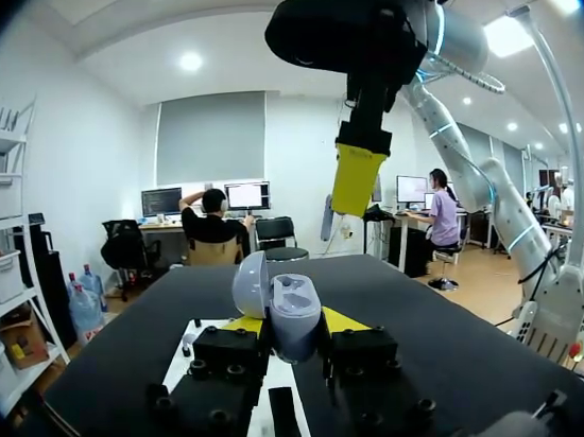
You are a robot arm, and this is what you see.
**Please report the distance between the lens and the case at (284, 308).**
100 millimetres

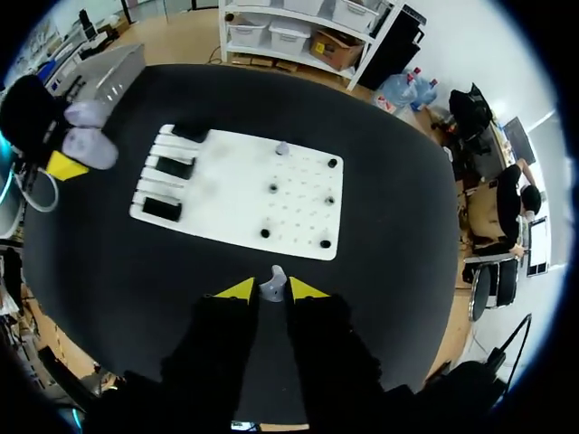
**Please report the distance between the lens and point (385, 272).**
258 millimetres

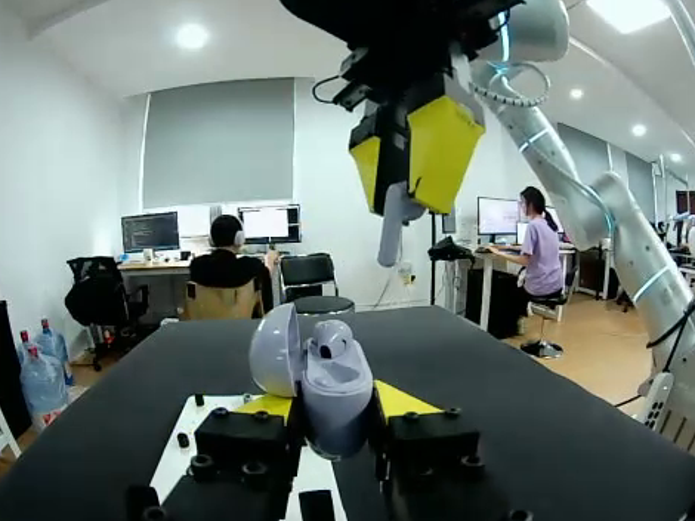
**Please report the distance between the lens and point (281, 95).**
2682 millimetres

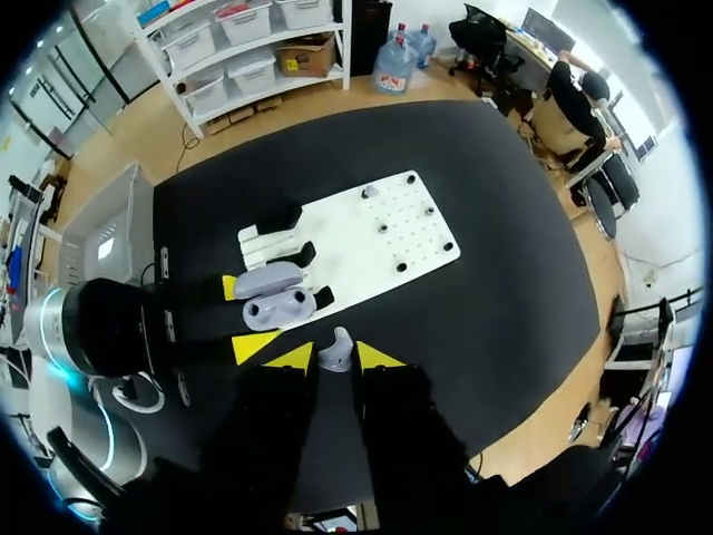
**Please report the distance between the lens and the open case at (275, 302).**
150 millimetres

